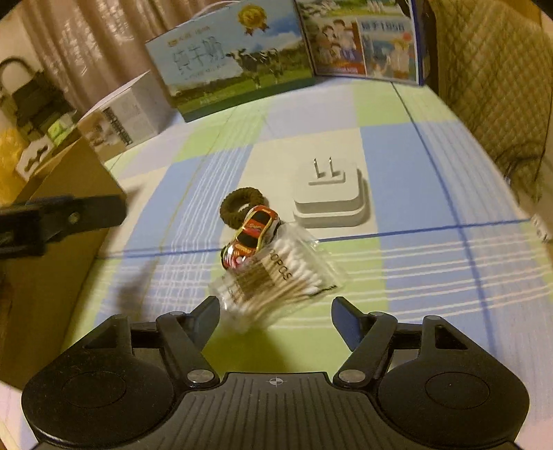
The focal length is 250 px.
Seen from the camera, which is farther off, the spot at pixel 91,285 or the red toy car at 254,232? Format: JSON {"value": "spot at pixel 91,285"}
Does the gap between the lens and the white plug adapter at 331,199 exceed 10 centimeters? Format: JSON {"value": true}
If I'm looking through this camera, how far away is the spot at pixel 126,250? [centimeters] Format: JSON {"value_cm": 29.0}
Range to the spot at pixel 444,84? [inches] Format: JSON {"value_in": 15.1}
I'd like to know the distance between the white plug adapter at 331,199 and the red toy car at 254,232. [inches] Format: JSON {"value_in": 2.7}
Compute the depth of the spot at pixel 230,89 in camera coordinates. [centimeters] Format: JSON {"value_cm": 42.9}
